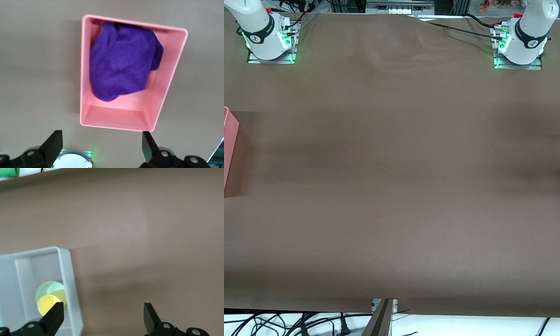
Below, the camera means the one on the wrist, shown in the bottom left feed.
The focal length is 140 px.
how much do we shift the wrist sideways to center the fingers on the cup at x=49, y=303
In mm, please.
Left: 191mm

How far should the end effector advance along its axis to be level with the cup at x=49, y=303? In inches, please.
9.8in

